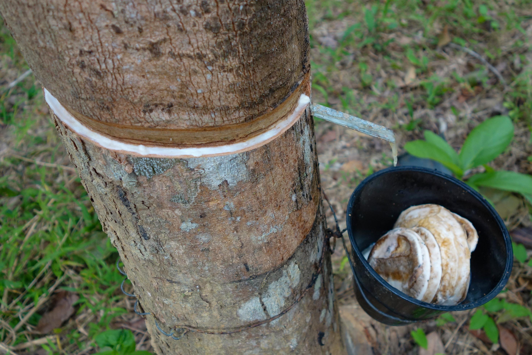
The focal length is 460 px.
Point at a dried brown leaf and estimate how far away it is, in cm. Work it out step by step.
Pixel: (57, 312)
Edge pixels: (39, 333), (73, 292)
Apparent size = sqrt((73 - 39)^2 + (333 - 292)^2) = 53 px
Actual size: about 6.3 cm
Depth = focal length * actual size / apparent size = 460 * 6.3 / 53 = 54.7 cm
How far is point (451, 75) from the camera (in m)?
0.786
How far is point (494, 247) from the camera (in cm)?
39.6
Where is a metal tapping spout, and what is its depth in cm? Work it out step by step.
Pixel: (356, 125)
Edge pixels: (311, 104), (396, 147)
Apparent size = sqrt((396 - 311)^2 + (147 - 104)^2) = 95 px
Actual size: about 5.9 cm
Depth = focal length * actual size / apparent size = 460 * 5.9 / 95 = 28.6 cm
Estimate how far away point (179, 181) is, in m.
0.256
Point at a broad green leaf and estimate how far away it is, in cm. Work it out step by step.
Pixel: (432, 154)
Edge pixels: (407, 142), (463, 171)
Apparent size = sqrt((463 - 407)^2 + (171 - 142)^2) = 63 px
Actual size: about 8.1 cm
Depth = focal length * actual size / apparent size = 460 * 8.1 / 63 = 59.1 cm
